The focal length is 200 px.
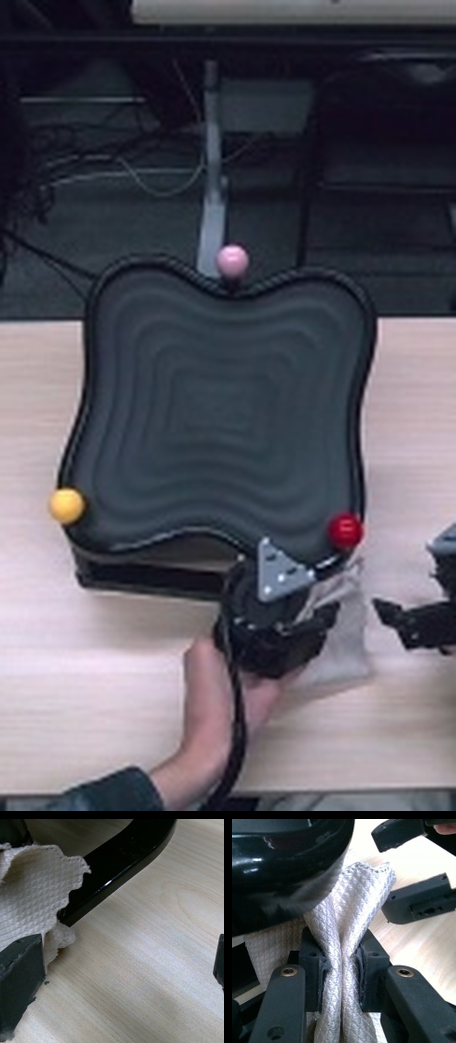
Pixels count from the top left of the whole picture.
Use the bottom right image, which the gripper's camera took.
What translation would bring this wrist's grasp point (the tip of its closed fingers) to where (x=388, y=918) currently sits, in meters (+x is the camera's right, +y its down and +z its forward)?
(0.039, -0.017, 0.048)

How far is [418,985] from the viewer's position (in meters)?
0.067

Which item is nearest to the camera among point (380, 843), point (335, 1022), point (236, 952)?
point (335, 1022)

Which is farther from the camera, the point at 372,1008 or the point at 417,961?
the point at 417,961

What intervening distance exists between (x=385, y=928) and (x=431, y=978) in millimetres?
56

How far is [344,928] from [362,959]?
1.5 centimetres

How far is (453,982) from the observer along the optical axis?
0.184 m

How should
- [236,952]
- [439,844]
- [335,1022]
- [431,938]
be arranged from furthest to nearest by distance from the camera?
[439,844] > [431,938] > [236,952] > [335,1022]

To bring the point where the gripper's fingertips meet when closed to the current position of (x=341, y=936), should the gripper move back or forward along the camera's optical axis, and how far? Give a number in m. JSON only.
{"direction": "back", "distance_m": 0.025}

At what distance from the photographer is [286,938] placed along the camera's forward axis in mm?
103

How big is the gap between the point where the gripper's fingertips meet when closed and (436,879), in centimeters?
8.1

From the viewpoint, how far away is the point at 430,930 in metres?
0.212

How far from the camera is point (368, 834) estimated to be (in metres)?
0.288

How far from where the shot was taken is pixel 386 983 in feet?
0.240

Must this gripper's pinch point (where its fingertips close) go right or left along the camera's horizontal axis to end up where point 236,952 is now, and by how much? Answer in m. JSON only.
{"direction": "left", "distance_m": 0.070}

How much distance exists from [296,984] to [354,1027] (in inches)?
1.35

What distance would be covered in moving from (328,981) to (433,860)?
272 millimetres

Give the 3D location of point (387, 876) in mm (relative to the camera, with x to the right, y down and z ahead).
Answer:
(19, -25, 94)

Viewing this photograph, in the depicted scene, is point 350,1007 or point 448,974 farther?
point 448,974

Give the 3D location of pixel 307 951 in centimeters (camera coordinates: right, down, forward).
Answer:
(-1.5, 0.8, 8.0)

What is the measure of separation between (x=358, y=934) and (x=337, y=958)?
14 mm

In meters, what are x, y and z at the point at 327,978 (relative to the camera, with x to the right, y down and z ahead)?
(-0.007, 0.019, 0.081)

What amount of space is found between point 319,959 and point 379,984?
0.081 ft

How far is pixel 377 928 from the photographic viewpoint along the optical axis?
193 millimetres

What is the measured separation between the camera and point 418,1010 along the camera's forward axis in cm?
5.6

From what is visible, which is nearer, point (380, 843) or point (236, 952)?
point (236, 952)

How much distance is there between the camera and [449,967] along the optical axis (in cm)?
19.2
